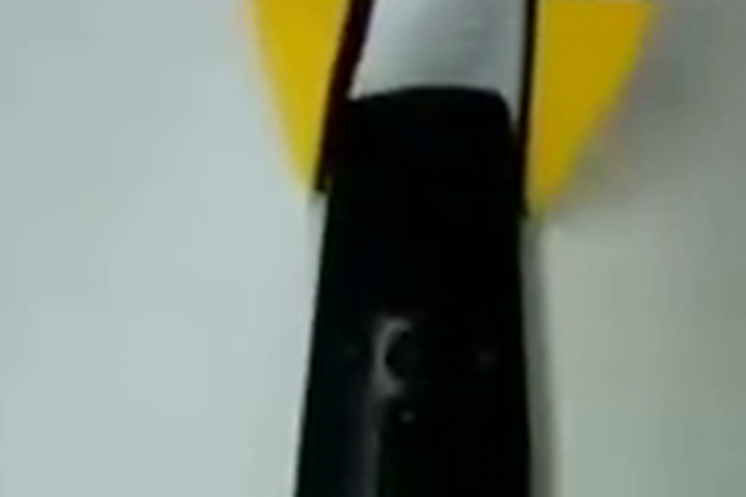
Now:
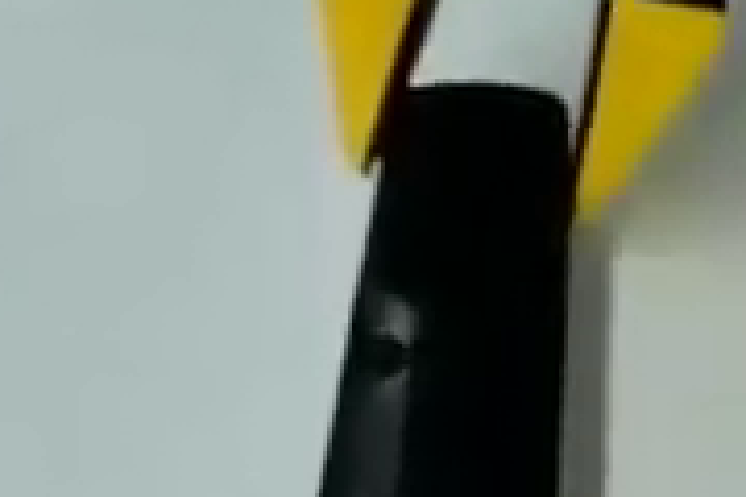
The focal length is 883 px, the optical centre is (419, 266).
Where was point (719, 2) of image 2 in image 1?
moved
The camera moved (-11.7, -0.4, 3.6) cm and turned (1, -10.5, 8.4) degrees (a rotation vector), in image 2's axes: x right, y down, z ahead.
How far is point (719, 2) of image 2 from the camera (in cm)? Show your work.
Same point in image 1: it moved, so can't triangulate
Estimated depth ≈ 14.8 cm
